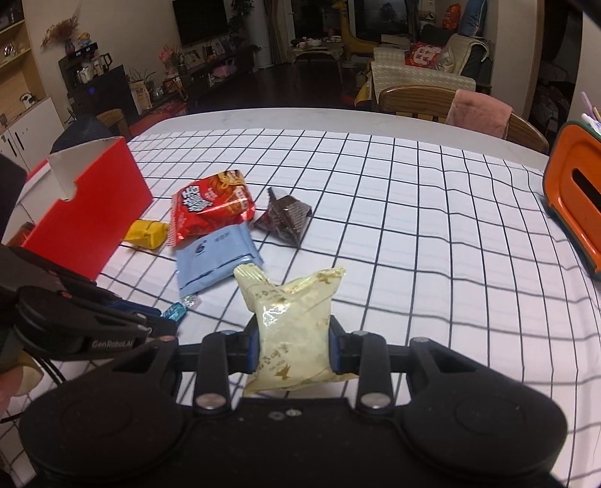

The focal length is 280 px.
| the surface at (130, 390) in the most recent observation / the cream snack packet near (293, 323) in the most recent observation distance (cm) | 8.4 |
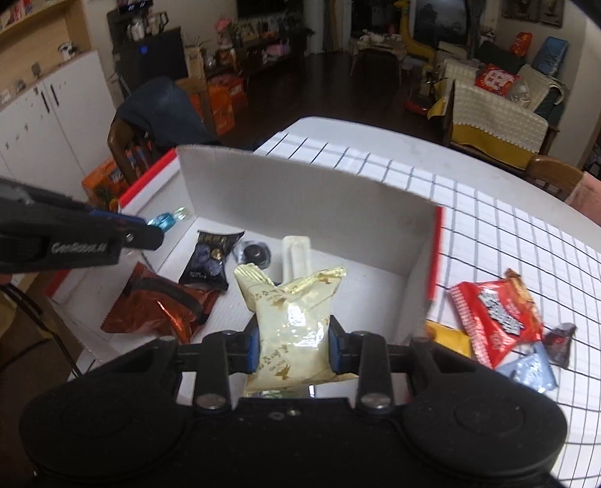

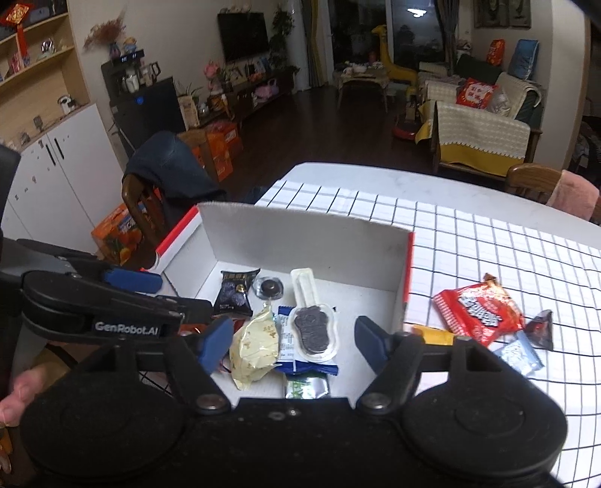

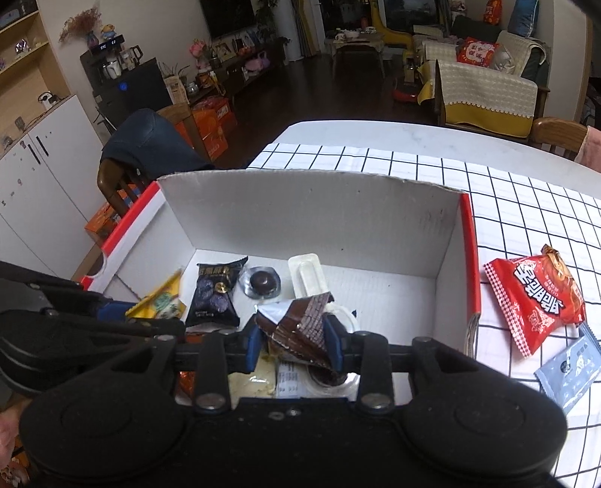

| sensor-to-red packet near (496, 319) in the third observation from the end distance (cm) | 22.4 |
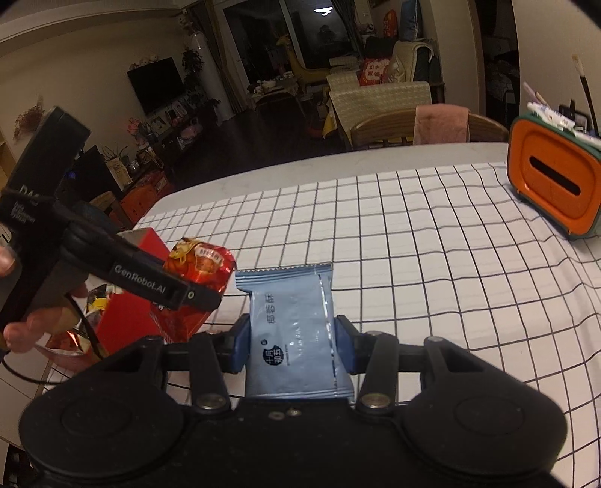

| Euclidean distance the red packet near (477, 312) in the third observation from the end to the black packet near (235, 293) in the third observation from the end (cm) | 30.6 |
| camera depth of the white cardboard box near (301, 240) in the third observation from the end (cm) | 34.8 |
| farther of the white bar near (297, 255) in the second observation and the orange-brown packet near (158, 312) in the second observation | white bar |
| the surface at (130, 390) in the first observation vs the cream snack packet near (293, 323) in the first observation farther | cream snack packet near (293, 323) in the first observation |
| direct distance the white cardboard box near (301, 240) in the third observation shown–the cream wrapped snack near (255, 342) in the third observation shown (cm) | 13.8 |
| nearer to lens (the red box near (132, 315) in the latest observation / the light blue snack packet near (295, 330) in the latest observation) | light blue snack packet |
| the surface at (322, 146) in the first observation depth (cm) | 40.9 |
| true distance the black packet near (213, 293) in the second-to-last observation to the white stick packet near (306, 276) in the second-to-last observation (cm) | 9.0 |
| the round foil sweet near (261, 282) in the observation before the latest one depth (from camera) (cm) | 27.3 |
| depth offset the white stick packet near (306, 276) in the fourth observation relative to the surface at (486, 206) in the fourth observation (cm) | -6.6 |
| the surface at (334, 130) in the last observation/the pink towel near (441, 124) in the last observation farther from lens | surface at (334, 130) in the last observation |
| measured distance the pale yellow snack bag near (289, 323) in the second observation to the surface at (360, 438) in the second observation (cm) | 8.3 |
